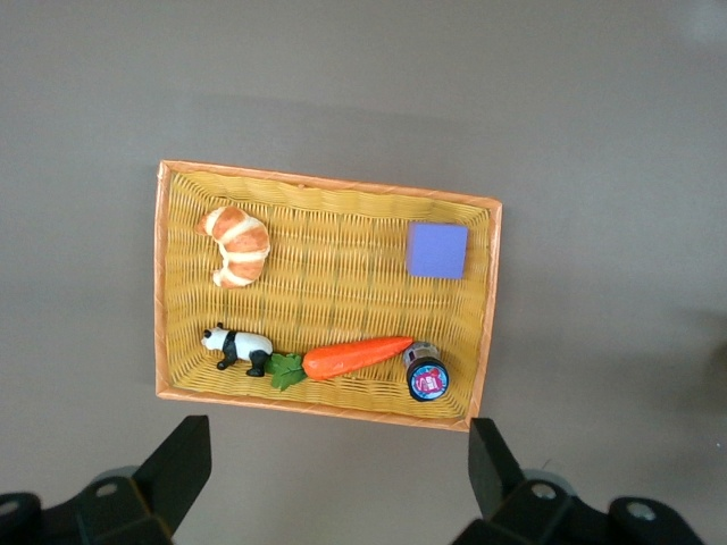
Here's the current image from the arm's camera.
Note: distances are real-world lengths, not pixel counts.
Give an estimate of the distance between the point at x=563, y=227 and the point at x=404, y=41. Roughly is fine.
0.31 m
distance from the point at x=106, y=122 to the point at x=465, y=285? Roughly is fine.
0.50 m
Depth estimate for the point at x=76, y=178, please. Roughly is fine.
0.56 m
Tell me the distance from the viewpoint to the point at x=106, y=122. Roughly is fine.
0.55 m
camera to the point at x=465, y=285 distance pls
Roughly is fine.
0.56 m
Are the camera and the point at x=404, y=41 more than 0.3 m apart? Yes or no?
yes
